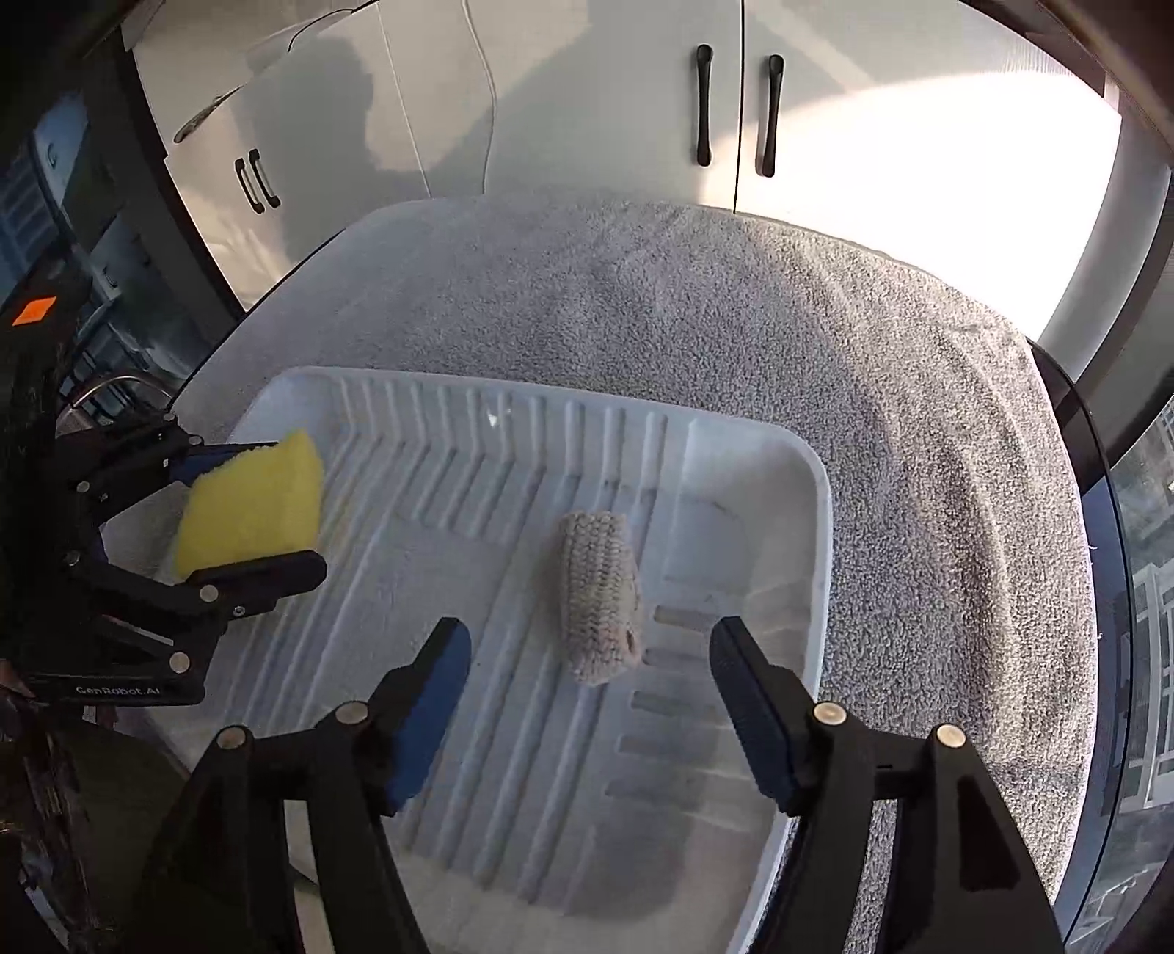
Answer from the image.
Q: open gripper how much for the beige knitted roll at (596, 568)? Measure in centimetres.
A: about 2.4 centimetres
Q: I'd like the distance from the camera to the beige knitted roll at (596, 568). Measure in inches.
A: about 5.4 inches
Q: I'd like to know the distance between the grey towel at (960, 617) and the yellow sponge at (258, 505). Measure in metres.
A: about 0.282 metres
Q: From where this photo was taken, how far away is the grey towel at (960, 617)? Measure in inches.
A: about 5.2 inches
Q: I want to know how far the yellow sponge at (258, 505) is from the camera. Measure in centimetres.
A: about 13.8 centimetres
